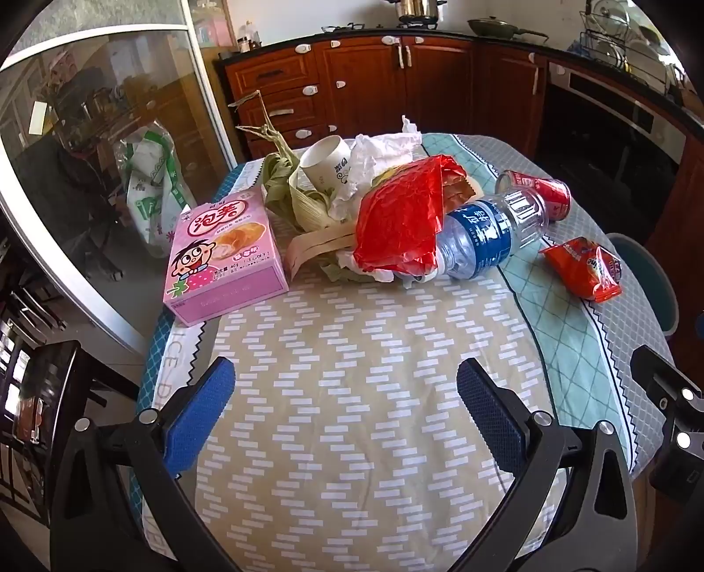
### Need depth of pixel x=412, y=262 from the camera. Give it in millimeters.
The range from the camera to pixel x=412, y=262 is 180 millimeters.

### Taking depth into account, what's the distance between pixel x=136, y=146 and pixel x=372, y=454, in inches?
From pixel x=136, y=146 to pixel x=372, y=454 it is 43.0 inches.

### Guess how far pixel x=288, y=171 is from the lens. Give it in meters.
In camera coordinates, pixel x=288, y=171 has a depth of 0.259 meters.

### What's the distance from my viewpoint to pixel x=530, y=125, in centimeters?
Seen from the camera, pixel x=530, y=125 lies at a depth of 73.6 centimeters.

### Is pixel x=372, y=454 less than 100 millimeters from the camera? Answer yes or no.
no

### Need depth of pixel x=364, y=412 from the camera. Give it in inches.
Seen from the camera, pixel x=364, y=412 lies at a depth of 6.7 inches.

